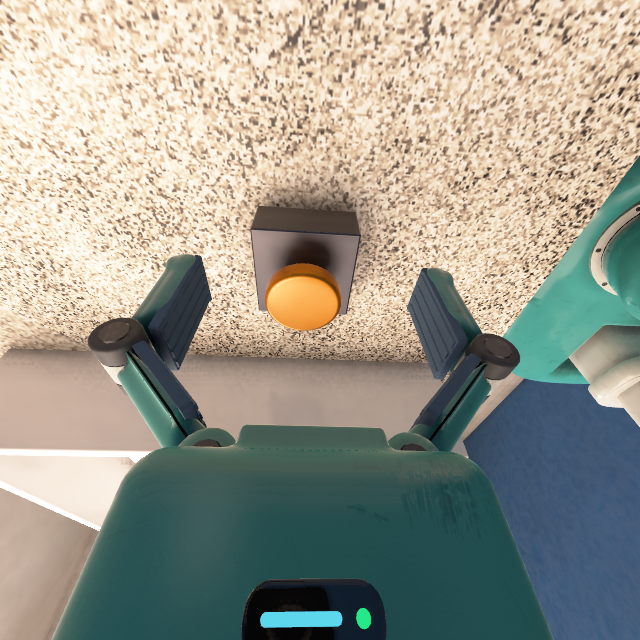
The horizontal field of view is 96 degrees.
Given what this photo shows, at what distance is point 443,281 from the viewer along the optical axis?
4.74 inches

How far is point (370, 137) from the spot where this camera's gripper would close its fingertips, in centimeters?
13.2

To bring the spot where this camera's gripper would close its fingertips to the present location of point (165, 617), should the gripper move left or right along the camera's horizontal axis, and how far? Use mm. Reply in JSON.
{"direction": "left", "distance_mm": 17}

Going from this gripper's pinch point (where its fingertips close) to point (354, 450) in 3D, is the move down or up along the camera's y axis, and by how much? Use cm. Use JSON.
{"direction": "down", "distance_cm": 4.4}

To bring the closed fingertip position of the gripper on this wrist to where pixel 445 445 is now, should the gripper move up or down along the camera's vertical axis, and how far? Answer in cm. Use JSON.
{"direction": "down", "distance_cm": 5.2}

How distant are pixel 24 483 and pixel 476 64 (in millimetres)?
616

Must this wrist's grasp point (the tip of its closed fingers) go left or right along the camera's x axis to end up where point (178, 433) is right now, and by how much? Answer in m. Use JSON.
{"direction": "left", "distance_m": 0.033}

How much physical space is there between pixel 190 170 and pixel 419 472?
0.240 m

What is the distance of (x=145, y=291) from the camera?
291mm

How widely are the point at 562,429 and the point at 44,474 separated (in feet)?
7.785

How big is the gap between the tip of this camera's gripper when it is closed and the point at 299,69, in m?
0.139

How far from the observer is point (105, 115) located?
0.619 feet

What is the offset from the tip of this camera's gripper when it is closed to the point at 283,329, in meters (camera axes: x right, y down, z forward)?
(-0.039, 0.029, 0.196)

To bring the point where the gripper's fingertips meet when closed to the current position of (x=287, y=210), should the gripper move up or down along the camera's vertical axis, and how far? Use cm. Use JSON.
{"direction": "up", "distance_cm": 6.9}

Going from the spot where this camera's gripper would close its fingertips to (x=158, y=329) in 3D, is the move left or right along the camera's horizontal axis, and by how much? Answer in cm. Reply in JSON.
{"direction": "left", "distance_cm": 4.9}

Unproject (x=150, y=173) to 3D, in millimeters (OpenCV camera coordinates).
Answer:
(-126, -109, 214)

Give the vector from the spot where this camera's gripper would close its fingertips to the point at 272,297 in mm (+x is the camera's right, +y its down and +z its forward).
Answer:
(-30, 2, 66)

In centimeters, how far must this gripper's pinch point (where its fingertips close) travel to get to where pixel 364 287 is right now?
16.3

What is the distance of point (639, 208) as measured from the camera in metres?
0.330

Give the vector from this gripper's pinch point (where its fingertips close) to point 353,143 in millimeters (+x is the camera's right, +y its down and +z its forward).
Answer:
(27, -106, 66)
